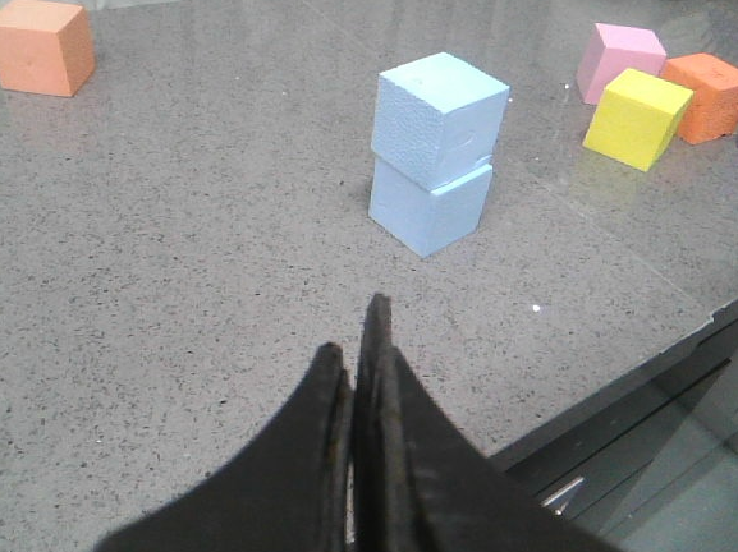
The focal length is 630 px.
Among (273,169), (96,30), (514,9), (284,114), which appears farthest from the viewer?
(514,9)

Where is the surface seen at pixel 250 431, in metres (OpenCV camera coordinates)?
(-0.063, 0.082, 0.339)

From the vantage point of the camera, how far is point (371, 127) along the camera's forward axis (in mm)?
571

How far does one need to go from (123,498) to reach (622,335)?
31.1 cm

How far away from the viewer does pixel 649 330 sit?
0.422 m

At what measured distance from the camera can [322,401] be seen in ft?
0.319

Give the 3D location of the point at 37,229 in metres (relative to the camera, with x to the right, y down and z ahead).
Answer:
(-0.227, -0.032, 0.430)

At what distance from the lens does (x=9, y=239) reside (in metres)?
0.421

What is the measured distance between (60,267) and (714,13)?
906mm

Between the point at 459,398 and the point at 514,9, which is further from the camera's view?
the point at 514,9

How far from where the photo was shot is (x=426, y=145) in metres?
0.388

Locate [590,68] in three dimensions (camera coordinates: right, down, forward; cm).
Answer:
(22.7, -21.4, 64.1)

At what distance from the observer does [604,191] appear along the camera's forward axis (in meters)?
0.534

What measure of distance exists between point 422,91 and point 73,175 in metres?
0.277

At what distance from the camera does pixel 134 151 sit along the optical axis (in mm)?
506

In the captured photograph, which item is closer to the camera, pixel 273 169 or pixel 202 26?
pixel 273 169

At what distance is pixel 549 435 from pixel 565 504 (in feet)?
1.016

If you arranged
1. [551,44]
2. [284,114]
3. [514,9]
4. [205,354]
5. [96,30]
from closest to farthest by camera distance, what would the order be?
[205,354], [284,114], [96,30], [551,44], [514,9]

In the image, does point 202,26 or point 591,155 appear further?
point 202,26

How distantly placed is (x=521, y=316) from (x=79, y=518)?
278 millimetres

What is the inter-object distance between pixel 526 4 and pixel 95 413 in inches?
29.43

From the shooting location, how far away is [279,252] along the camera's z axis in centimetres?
43.8

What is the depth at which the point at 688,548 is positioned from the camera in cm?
119.4
